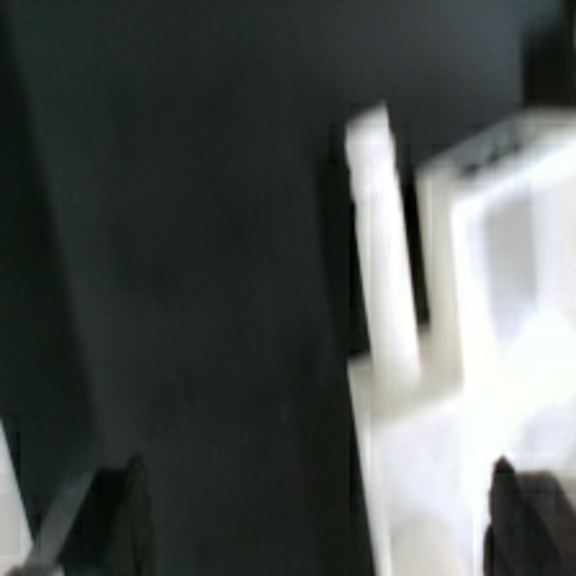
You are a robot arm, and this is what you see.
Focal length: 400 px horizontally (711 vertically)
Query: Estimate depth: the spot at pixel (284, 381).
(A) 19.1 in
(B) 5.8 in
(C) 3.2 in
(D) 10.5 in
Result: (B)
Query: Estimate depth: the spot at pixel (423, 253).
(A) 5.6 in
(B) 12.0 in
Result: (A)
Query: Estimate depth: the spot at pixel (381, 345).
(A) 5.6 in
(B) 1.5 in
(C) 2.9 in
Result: (A)
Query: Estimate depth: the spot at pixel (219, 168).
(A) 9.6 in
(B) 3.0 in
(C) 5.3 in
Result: (C)
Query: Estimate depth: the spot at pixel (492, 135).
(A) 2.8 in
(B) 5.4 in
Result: (B)
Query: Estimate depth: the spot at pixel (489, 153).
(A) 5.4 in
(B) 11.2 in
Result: (A)
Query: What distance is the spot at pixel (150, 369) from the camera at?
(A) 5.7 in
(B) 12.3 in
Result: (A)
